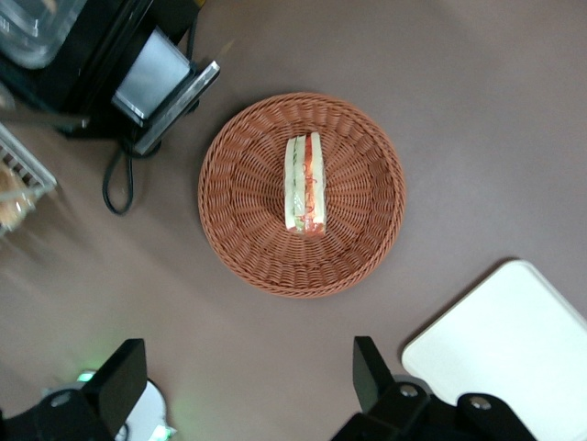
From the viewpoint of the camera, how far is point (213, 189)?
51.7cm

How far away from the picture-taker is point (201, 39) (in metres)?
0.514

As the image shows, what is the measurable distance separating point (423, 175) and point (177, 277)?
431mm

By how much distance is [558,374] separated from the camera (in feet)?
2.001

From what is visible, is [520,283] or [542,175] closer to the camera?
[542,175]

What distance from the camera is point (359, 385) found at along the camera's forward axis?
0.451 ft

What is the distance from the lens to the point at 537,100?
51.4 centimetres

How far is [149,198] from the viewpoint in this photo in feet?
1.873

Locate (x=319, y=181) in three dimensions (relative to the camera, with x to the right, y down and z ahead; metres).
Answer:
(0.030, -0.056, 0.457)

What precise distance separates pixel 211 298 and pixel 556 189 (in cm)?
57.6

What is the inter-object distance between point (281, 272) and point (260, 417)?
11.90 inches

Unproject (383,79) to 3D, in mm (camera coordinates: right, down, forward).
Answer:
(128, -212, 516)

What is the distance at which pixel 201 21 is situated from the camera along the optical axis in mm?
509

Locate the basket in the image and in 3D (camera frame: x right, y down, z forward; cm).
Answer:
[249,249], at (-7.4, 3.8, 56.1)

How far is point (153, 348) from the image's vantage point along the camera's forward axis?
633mm

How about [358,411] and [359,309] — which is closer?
[359,309]

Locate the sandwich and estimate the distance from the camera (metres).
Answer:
(304,184), 0.458 metres

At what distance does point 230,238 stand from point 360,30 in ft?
1.168

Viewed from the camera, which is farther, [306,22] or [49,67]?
[306,22]
